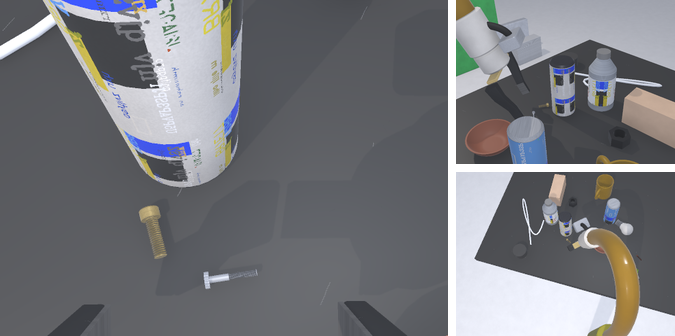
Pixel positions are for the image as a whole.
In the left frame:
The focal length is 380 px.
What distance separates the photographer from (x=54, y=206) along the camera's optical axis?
18.4 centimetres

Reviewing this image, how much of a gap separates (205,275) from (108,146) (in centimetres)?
8.4

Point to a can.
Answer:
[164, 78]

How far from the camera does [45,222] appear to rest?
0.594ft

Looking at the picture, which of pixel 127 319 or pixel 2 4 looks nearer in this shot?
pixel 127 319

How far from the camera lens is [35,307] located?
0.167m

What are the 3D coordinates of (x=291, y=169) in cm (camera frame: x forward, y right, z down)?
(18.9, 3.4, 0.1)

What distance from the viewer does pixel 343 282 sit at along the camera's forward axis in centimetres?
16.8

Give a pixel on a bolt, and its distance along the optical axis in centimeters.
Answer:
(226, 276), 16.5 centimeters

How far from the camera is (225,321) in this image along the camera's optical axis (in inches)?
6.43

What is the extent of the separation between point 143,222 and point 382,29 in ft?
0.571

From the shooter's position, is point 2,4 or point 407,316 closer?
point 407,316

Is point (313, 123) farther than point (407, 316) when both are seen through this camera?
Yes

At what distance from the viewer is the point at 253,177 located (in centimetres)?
18.8

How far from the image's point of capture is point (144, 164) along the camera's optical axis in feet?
0.548

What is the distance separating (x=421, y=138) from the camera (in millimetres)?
194

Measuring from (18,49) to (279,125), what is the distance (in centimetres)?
15.7

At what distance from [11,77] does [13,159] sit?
0.169 feet

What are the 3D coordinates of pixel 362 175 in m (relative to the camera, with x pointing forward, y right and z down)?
(0.187, 0.068, 0.004)
